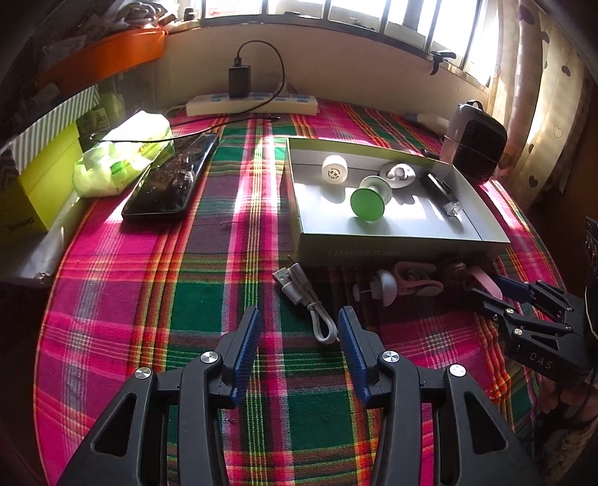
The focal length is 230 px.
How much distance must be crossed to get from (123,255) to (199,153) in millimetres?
151

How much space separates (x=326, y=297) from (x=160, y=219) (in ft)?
0.521

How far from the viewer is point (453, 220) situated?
23.7 centimetres

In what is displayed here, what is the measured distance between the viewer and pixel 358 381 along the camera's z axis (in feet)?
0.241

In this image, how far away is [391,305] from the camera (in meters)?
0.161

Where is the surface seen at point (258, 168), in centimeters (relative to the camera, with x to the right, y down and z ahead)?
(-4.5, -9.6, 24.5)

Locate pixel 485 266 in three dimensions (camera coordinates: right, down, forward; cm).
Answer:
(18.7, 1.2, 17.4)

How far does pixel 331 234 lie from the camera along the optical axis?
0.143 m

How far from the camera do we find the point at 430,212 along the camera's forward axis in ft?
0.777

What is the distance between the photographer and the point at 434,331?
0.491 ft

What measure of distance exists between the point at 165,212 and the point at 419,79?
25.81 inches

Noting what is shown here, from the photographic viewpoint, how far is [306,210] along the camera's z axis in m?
0.209

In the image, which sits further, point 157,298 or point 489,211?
point 489,211

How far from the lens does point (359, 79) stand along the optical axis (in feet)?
1.429

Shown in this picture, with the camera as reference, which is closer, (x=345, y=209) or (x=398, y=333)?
(x=398, y=333)

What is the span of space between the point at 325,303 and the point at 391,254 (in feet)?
0.202

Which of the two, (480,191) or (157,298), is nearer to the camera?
(157,298)

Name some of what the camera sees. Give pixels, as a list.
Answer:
- short white USB cable [307, 300]
